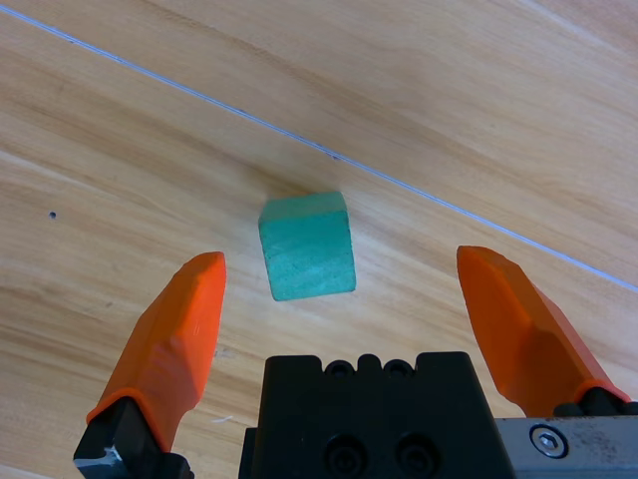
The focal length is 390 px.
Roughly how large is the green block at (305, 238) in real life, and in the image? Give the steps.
True size ~ 5.1 cm
Endpoints: (299, 197), (314, 296)
Size in the image = sqrt((314 - 299)**2 + (296 - 197)**2) = 100 px
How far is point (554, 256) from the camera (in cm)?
22.7
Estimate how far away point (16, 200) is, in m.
0.21
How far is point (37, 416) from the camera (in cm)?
25.6
